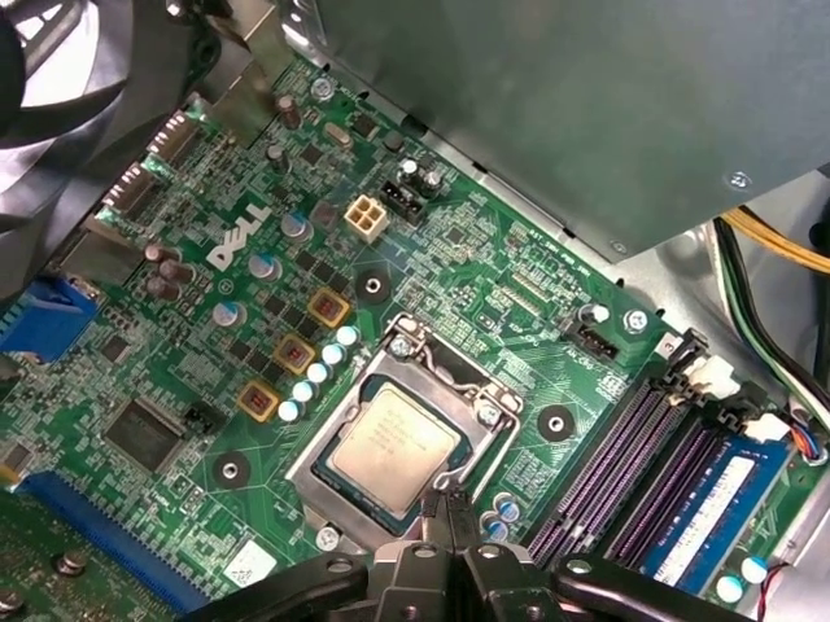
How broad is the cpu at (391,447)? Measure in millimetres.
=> 30 mm
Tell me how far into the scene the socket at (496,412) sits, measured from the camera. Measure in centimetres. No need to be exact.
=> 17 cm
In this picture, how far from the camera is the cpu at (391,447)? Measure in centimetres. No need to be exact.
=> 16 cm
